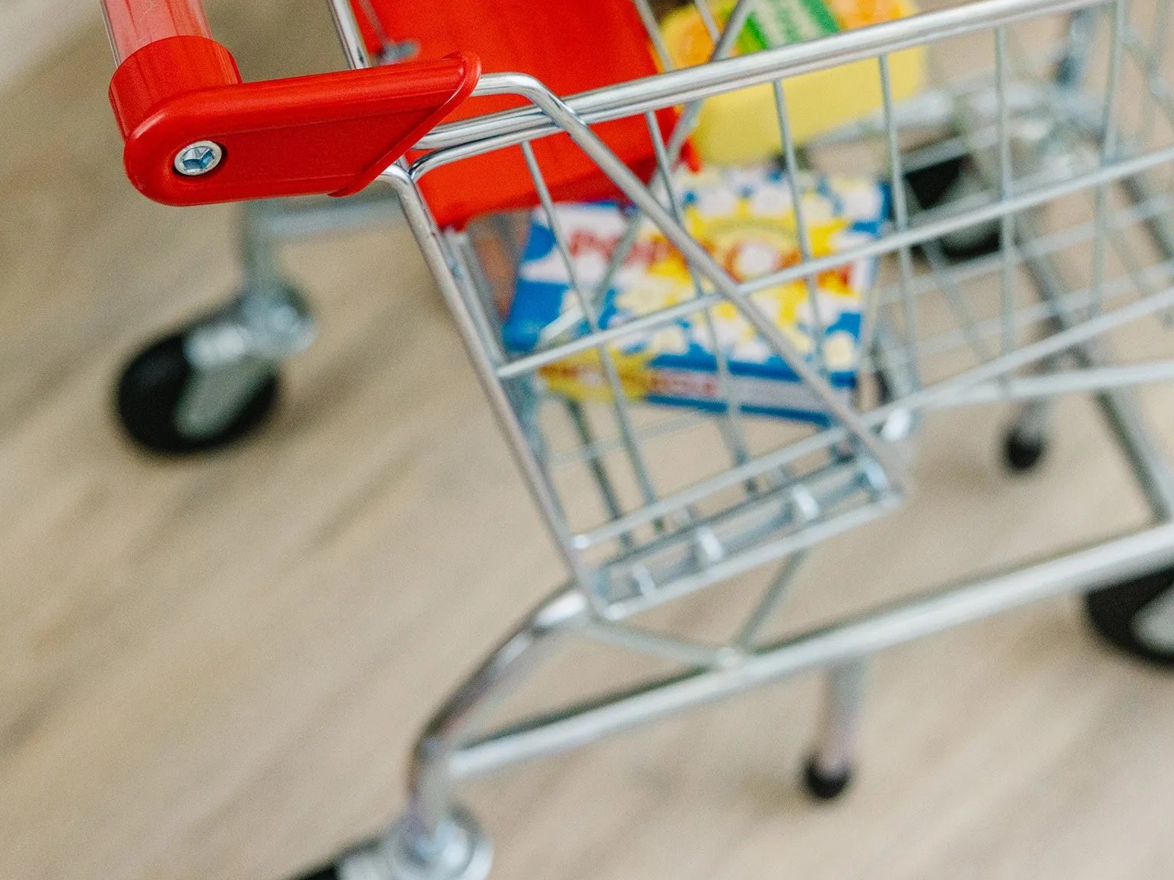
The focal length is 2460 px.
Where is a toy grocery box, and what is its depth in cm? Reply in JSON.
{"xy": [665, 280], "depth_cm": 99.3}
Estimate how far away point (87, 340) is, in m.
1.365
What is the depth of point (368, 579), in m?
1.270
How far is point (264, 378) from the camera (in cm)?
131.3
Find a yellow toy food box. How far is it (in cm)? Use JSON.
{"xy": [787, 24], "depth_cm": 100.7}
